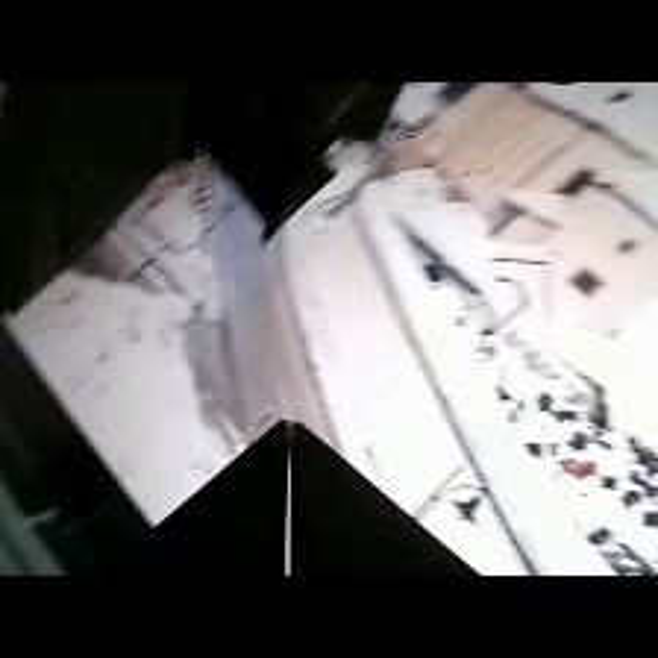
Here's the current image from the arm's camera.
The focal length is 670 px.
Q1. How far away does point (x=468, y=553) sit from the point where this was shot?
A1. 391 mm.

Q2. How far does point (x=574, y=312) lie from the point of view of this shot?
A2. 410 mm.

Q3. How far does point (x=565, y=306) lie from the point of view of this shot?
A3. 413 mm.

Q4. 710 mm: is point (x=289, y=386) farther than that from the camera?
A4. No.

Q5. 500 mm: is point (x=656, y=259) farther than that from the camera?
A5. No.

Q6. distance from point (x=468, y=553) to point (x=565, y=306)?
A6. 161 mm.

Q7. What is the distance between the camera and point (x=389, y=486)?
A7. 415 mm.

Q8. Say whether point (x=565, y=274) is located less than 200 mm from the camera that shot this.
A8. No.

